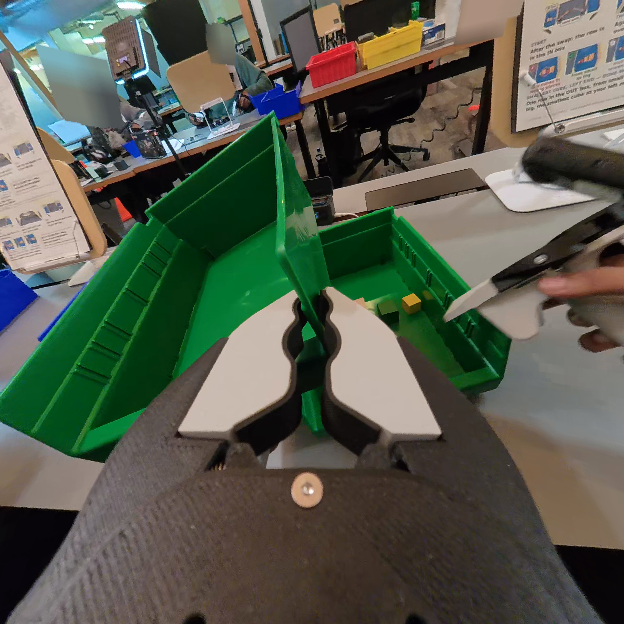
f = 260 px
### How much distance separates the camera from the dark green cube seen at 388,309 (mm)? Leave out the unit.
383

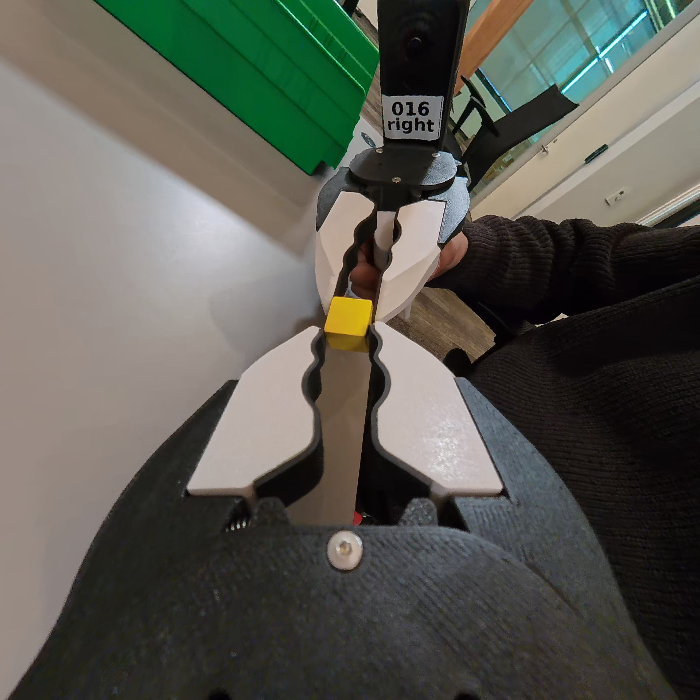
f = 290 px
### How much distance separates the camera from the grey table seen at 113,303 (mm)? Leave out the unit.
160

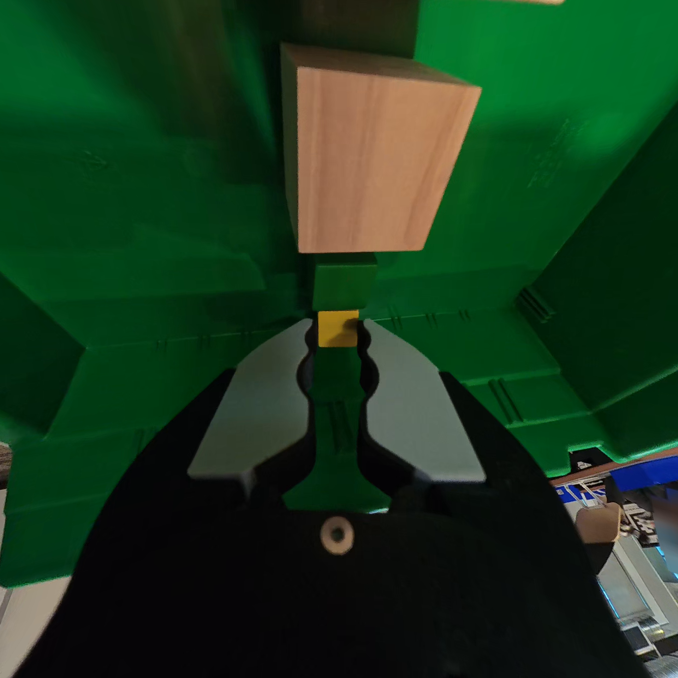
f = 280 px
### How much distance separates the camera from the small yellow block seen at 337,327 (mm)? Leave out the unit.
142

